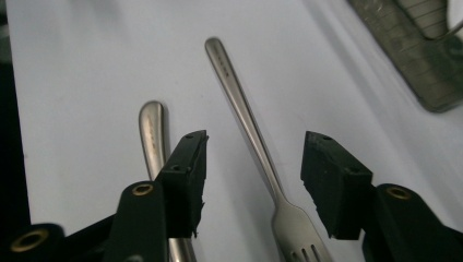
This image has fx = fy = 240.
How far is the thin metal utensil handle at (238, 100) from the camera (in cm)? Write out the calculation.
Physical span ≈ 13.0 cm
Edge pixels: (210, 38), (284, 199)
Apparent span = √((284 - 210)² + (199 - 38)²) = 177 px
Distance from the camera = focal length × physical span / apparent span = 240 × 13.0 / 177 = 17.6 cm
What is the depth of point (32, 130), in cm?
17.0
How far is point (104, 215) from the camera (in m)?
0.15
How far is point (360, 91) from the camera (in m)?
0.16
